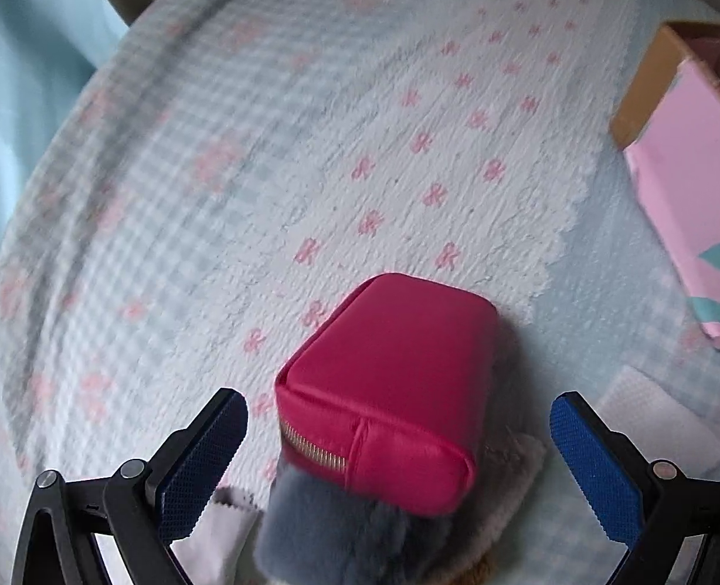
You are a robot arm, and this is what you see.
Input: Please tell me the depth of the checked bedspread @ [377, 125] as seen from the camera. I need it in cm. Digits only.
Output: 21.9
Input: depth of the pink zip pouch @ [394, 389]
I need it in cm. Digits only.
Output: 10.4
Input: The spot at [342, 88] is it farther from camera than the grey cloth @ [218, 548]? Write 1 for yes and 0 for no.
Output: 1
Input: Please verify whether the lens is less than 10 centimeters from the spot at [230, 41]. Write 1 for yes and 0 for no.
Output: 0
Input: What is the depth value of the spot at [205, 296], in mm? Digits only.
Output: 220
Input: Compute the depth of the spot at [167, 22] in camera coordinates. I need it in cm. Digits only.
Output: 26.3
